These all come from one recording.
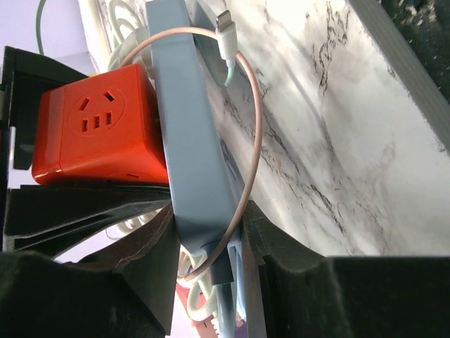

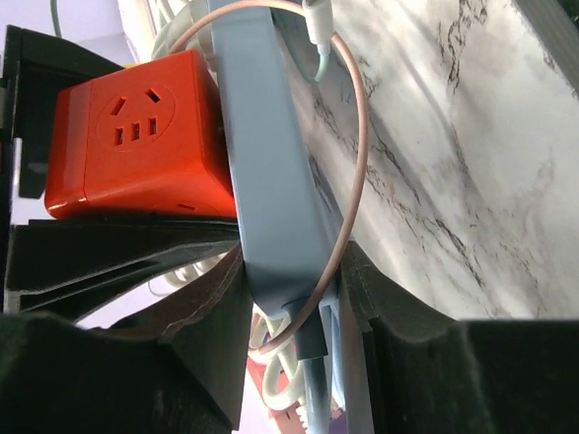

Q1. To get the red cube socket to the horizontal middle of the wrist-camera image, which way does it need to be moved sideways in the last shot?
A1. right

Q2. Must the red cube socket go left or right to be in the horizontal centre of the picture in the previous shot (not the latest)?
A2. right

